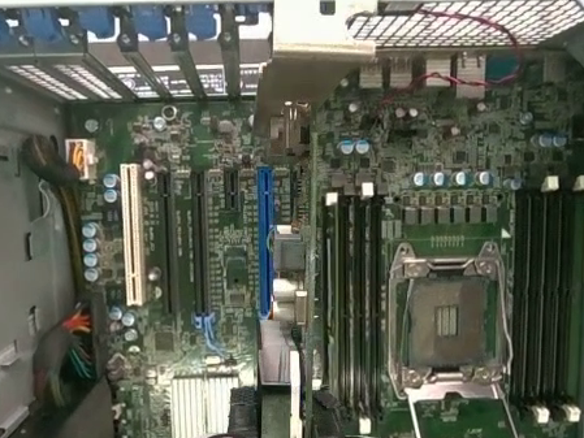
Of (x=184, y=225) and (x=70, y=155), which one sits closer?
(x=70, y=155)

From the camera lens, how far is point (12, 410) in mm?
225

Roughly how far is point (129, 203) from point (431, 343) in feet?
0.69

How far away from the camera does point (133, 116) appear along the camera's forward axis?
312 millimetres

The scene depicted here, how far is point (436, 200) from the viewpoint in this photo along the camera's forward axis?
330mm

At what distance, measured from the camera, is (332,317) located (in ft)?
1.07

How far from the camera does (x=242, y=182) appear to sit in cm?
31.9

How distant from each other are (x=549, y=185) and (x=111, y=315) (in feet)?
0.91

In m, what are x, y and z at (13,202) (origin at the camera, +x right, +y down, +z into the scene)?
(-0.135, -0.008, 0.240)

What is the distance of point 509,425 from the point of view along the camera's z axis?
342 mm

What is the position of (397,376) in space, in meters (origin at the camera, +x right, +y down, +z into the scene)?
(0.068, 0.102, 0.332)

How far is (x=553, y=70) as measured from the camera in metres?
0.31

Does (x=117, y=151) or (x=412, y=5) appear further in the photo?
(x=117, y=151)

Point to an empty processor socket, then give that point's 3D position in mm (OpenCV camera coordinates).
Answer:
(444, 317), at (98, 64, 334)

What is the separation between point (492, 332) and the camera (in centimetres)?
33.8

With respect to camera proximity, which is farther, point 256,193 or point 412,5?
point 256,193

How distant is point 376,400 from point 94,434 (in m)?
0.17

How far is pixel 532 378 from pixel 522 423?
0.105 ft
